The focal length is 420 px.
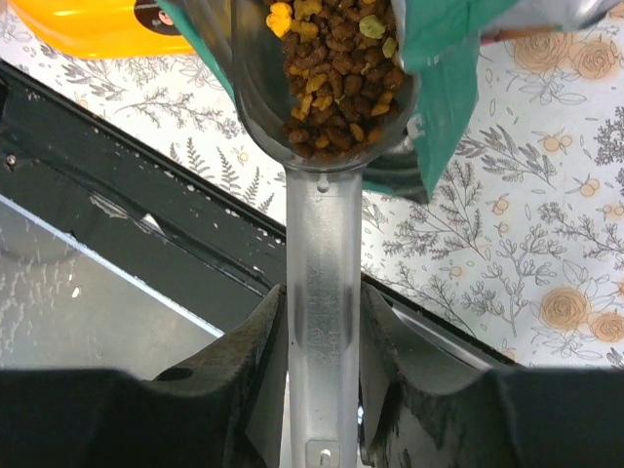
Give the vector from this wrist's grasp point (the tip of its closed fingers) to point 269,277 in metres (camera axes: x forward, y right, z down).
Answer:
(0.267, -0.046, 0.023)

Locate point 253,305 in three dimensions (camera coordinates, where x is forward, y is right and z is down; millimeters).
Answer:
(424, -58, 72)

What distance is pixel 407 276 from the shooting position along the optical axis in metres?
0.384

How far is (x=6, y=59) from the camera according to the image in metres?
0.433

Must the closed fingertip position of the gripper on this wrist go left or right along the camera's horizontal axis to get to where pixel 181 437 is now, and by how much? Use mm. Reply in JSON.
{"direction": "left", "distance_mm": 19}

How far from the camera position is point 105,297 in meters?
0.467

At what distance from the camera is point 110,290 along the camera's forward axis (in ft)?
1.518

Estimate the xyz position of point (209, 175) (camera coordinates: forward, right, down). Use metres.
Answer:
(0.408, -0.098, -0.056)

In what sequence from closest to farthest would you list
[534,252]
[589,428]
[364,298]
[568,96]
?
[589,428] < [364,298] < [568,96] < [534,252]

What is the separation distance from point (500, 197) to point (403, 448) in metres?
0.331

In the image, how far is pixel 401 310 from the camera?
393 millimetres

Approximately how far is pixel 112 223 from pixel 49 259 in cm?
9.9

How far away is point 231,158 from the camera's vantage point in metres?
0.399

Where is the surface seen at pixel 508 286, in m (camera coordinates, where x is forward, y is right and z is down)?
(0.364, 0.173, 0.046)

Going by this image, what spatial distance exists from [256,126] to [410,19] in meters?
0.048

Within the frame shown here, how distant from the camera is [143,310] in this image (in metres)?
0.458

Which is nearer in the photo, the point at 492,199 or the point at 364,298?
the point at 364,298

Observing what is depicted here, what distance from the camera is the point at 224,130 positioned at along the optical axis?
39.5cm

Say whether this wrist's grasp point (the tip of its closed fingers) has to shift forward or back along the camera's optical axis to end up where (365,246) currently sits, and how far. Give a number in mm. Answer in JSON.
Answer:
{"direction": "forward", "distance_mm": 238}

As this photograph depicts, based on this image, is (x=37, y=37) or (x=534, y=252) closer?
(x=534, y=252)

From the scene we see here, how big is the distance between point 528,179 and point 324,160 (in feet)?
0.931

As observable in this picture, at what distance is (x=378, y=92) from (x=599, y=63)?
0.968 feet

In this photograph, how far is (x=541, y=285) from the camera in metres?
0.357

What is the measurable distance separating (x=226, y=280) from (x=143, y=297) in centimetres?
10.1

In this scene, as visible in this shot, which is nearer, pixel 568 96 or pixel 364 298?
pixel 364 298

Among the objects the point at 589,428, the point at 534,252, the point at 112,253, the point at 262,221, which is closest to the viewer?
the point at 589,428

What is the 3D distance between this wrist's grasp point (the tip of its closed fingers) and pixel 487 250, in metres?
0.260
